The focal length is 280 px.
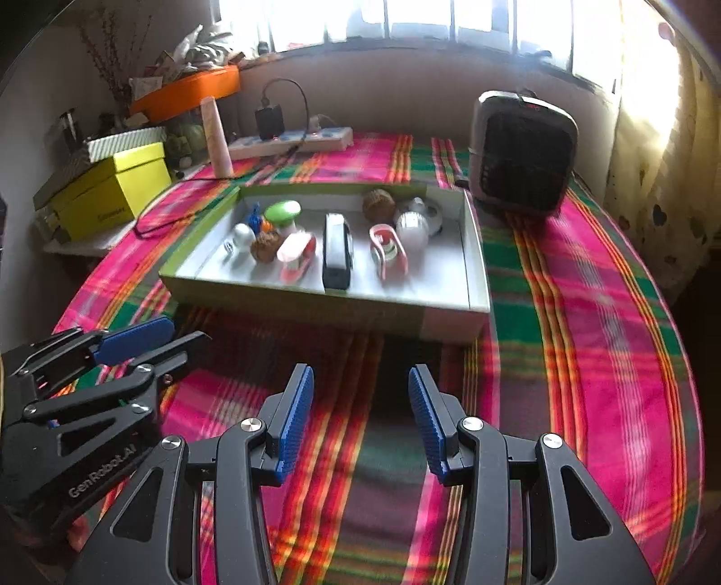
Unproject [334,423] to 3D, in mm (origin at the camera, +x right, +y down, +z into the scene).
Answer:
(-13, 67, 141)

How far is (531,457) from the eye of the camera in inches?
2.42

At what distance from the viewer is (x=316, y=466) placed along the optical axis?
0.125m

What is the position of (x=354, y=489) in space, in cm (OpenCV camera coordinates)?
(-0.2, 9.4, 11.7)

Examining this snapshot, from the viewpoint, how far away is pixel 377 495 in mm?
114

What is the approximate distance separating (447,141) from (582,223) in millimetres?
307

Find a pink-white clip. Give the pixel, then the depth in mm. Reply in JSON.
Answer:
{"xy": [295, 250], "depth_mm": 199}

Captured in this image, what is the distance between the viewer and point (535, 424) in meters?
0.127

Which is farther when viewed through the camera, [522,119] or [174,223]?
[174,223]

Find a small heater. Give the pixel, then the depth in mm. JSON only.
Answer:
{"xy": [523, 153], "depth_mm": 212}

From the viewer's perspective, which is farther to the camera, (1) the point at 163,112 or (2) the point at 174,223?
(1) the point at 163,112

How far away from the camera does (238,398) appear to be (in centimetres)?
15.3

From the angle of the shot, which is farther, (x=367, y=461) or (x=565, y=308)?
(x=565, y=308)

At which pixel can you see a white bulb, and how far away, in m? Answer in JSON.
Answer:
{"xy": [412, 227], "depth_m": 0.209}

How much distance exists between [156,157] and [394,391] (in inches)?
22.68

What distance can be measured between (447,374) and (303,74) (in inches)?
26.37

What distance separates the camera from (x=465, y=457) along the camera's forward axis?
0.218ft

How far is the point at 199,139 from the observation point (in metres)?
0.470

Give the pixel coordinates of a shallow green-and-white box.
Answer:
[473,252]

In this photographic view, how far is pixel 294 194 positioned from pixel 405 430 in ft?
0.797

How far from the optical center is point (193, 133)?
45.2cm

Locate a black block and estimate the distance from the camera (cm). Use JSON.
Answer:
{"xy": [337, 252], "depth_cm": 19.0}
